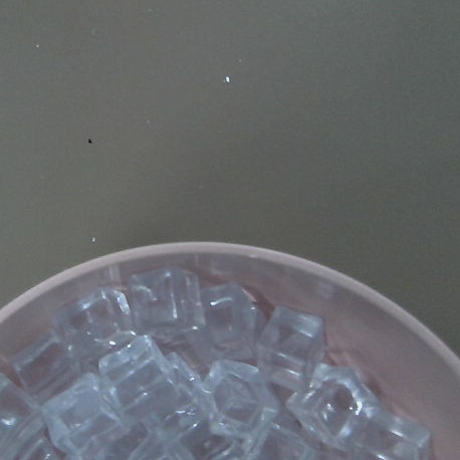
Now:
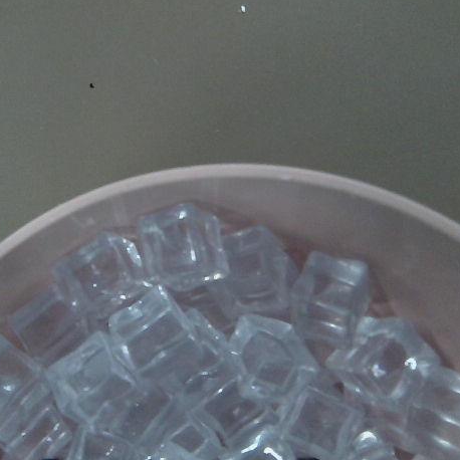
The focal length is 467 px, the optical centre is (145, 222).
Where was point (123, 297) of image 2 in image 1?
[112, 343]
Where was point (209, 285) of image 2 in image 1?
[187, 334]
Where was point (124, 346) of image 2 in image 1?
[112, 388]
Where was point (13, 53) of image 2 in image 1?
[19, 108]
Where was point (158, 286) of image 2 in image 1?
[143, 335]
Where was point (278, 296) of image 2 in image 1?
[246, 346]
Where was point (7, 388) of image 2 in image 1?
[7, 422]
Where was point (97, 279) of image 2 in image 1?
[91, 327]
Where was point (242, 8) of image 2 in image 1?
[227, 79]
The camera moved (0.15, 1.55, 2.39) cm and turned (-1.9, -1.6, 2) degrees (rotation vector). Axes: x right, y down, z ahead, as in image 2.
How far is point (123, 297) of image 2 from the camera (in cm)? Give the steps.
Match in image 1: (112, 343)
Lens distortion: small
Without the rotation = (112, 343) rotated by (1.9, 1.6, -2) degrees = (129, 327)
Shift in y = 327 - 297 = 30 px
Pixels from centre = 327 - 222 = 105 px
Depth = (focal length · move down - pixels from centre · move ahead) / shift = (467 · 1.55 - 105 · 2.39) / 30 = (723.85 - 250.95) / 30 = 472.9 / 30 = 15.8 cm
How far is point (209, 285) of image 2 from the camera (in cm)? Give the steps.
Match in image 1: (187, 334)
Lens distortion: small
Without the rotation = (187, 334) rotated by (1.9, 1.6, -2) degrees = (203, 316)
Shift in y = 316 - 285 = 31 px
Pixels from centre = 316 - 222 = 94 px
Depth = (focal length · move down - pixels from centre · move ahead) / shift = (467 · 1.55 - 94 · 2.39) / 31 = (723.85 - 224.66) / 31 = 499.19 / 31 = 16.1 cm
